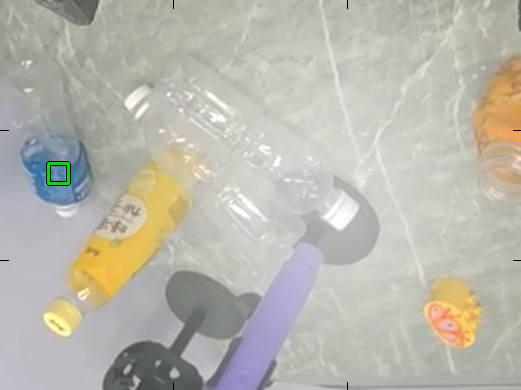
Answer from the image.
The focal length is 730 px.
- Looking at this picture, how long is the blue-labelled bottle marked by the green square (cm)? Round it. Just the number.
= 19
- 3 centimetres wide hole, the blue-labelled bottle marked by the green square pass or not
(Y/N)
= N
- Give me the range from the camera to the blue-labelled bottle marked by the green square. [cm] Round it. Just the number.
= 80
